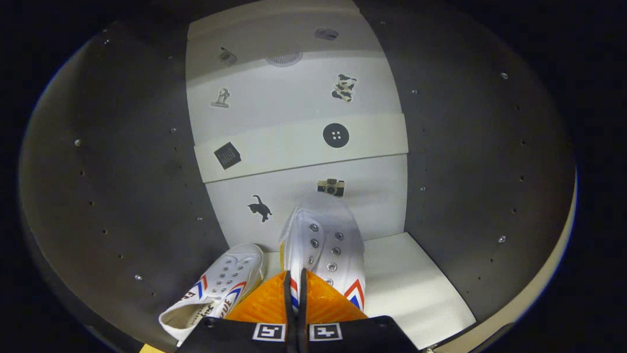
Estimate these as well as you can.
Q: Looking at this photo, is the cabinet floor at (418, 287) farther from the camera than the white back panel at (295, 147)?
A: No.
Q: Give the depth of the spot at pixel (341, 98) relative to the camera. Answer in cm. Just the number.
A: 26.6
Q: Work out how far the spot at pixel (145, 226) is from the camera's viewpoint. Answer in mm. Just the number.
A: 136
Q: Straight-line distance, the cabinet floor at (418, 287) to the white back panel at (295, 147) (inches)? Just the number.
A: 11.0
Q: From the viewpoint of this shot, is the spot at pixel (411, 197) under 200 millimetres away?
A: No.
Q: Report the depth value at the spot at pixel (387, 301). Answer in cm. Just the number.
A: 16.7
